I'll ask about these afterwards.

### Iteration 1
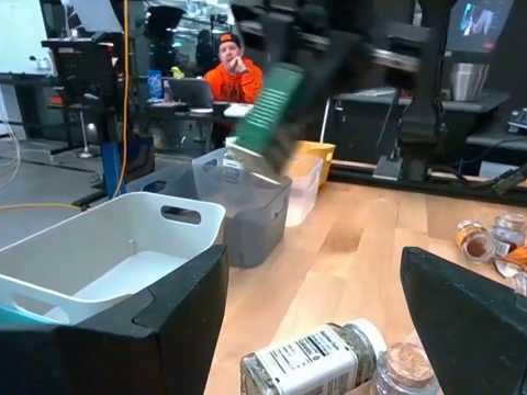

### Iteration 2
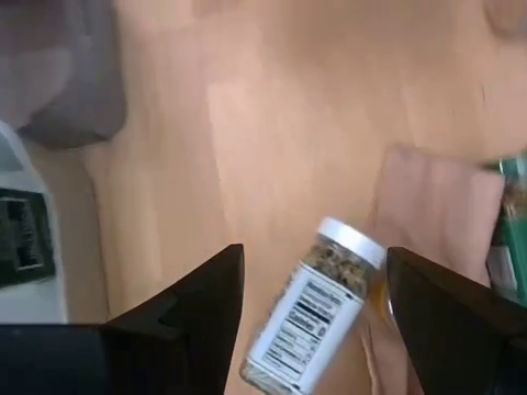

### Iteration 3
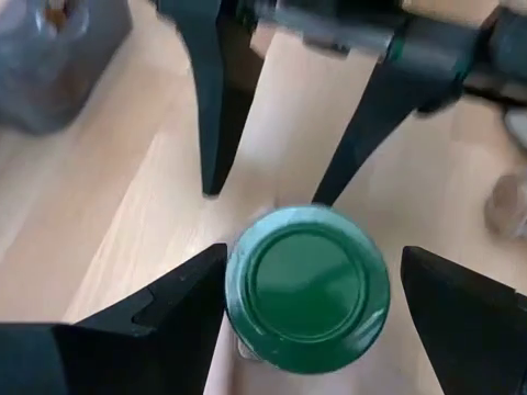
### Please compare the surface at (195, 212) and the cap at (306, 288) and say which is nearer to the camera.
The cap at (306, 288).

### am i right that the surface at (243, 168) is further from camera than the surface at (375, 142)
Yes.

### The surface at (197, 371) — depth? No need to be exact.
8 centimeters.

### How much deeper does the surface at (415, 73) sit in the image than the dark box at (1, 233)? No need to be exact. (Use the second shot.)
5 centimeters.

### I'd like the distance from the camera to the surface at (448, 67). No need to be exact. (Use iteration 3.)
12 centimeters.

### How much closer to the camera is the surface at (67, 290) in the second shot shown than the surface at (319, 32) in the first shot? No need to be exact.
11 centimeters.

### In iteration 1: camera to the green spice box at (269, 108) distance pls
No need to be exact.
28 centimeters.

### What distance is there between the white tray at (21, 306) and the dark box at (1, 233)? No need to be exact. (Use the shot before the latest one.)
8 centimeters.

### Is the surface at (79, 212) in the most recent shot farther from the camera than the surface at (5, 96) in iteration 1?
No.

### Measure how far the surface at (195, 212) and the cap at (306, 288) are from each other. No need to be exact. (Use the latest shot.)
14 centimeters.

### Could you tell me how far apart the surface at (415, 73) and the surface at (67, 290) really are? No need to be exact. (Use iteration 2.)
26 centimeters.

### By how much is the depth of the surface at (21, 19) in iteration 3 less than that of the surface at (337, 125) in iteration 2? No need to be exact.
7 centimeters.

